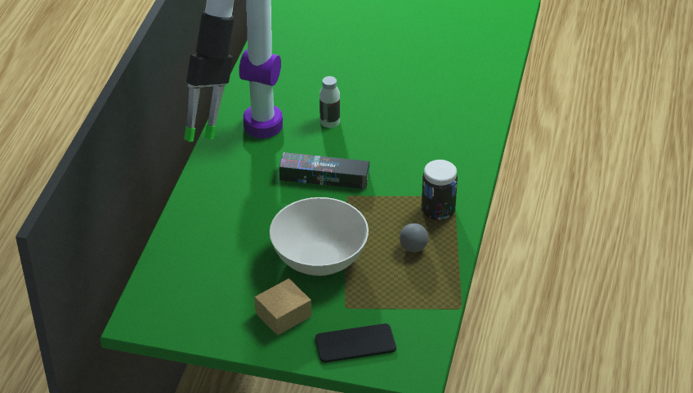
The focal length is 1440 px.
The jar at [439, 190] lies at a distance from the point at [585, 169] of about 1.49 m.
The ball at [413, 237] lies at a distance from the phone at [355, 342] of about 0.26 m.
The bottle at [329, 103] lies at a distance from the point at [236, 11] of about 0.65 m.
